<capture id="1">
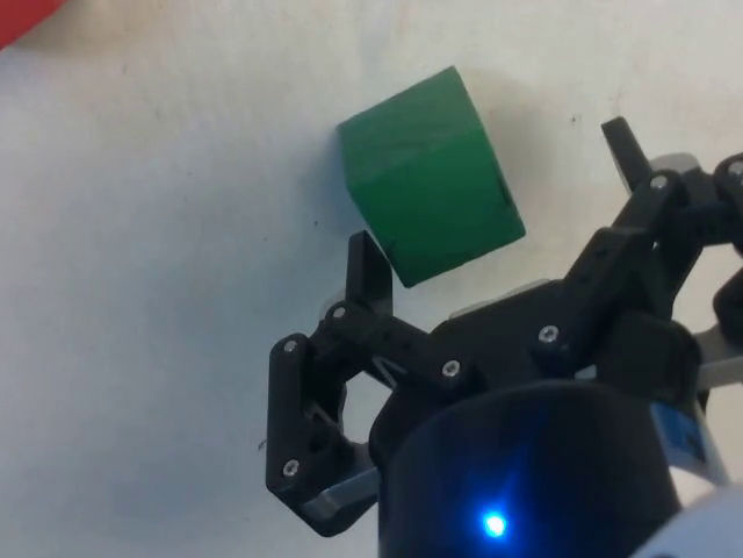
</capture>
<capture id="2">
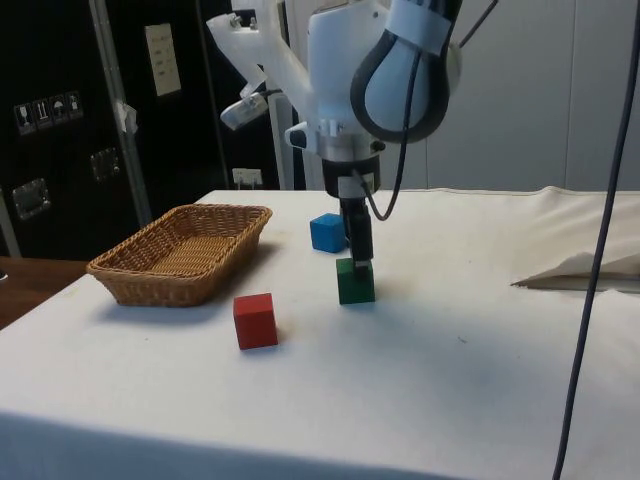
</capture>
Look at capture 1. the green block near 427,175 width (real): 48 millimetres.
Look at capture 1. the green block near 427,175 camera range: 235 millimetres.
